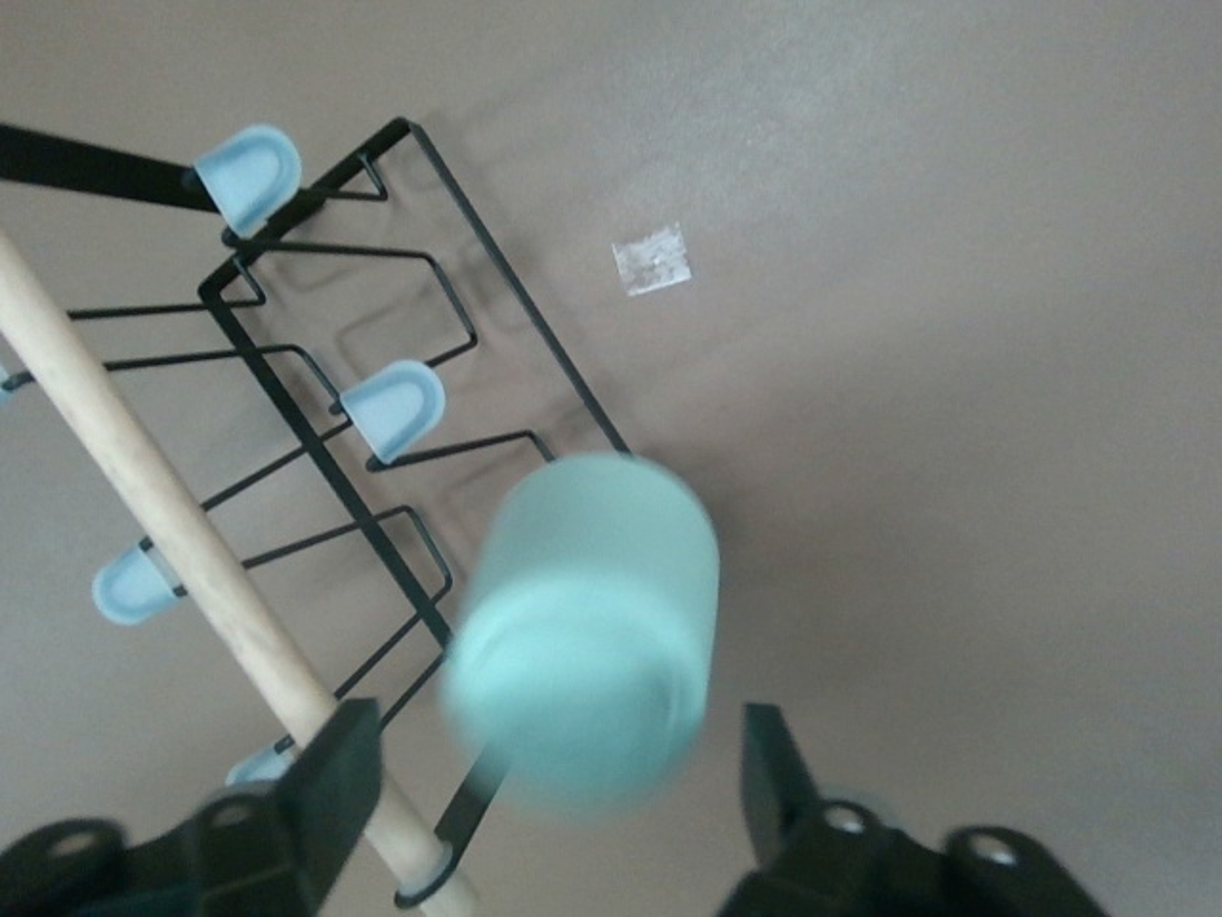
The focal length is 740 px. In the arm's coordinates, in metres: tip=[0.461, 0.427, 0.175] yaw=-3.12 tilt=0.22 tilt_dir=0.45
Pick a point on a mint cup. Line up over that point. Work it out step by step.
Mint cup: at (589, 627)
Spot straight below the gripper: (593, 672)
Offset right in the picture ≈ -0.002 m
Offset up in the picture ≈ 0.011 m
Picture right, in the arm's axes = (cos(yaw), sin(yaw)) = (cos(-3.12), sin(-3.12)) = (-1.000, -0.022)
Picture up, in the arm's axes = (-sin(yaw), cos(yaw)) = (0.022, -1.000)
Move = offset right × picture right + offset up × picture up = -0.002 × (-1.000, -0.022) + 0.011 × (0.022, -1.000) = (0.002, -0.011) m
Target = tip + move = (0.461, 0.427) + (0.002, -0.011) = (0.463, 0.416) m
Length of the move = √(0.002² + (-0.011)²) = 0.011 m
Lined up to begin with (within 0.02 m)? 0.011 < 0.02, so yes
